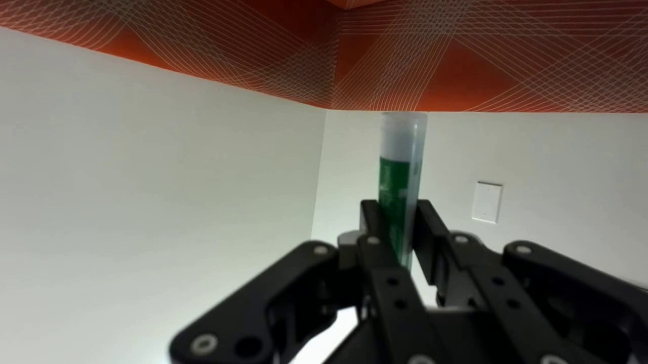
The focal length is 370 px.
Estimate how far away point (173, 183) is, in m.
1.170
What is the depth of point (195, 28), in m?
0.958
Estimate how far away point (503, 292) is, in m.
0.093
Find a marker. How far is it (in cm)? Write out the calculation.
Pixel: (396, 174)
Edge pixels: (378, 188), (419, 191)
Size in the image = sqrt((419 - 378)**2 + (191 - 188)**2) = 41 px
Real size ~ 1.7 cm
Depth = focal length * real size / size in the image = 370 * 1.7 / 41 = 15.3 cm
